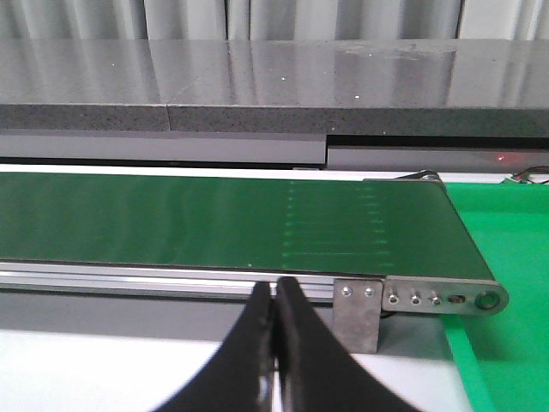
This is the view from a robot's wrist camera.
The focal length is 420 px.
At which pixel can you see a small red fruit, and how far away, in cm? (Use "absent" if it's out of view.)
absent
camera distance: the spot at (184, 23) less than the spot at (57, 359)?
no
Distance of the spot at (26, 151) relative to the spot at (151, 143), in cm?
20.1 cm
